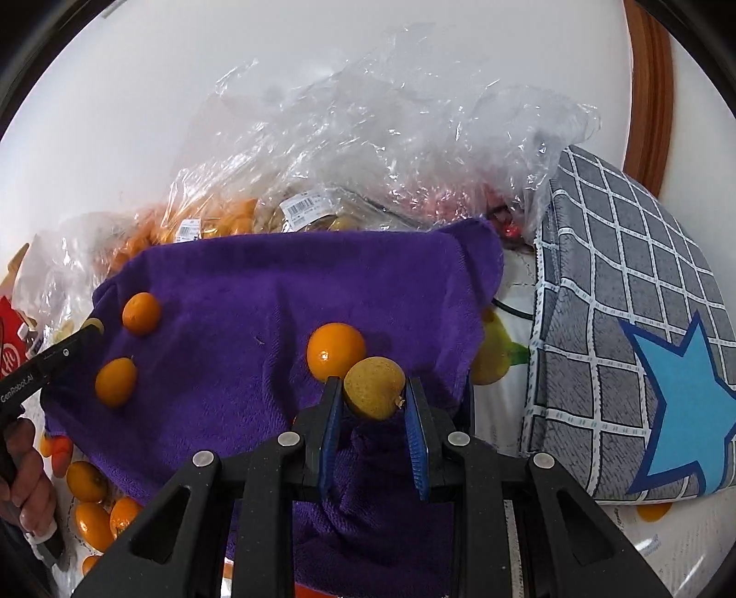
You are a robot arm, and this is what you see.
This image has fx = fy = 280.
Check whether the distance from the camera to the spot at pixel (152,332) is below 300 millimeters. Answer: yes
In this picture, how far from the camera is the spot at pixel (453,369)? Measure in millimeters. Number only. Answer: 127
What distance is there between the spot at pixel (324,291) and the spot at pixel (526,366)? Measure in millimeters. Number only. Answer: 149
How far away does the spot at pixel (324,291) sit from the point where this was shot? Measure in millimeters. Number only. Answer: 206
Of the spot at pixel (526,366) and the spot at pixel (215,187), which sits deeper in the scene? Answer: spot at pixel (215,187)
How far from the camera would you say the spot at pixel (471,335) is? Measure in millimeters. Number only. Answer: 132
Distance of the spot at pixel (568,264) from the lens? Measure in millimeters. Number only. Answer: 149
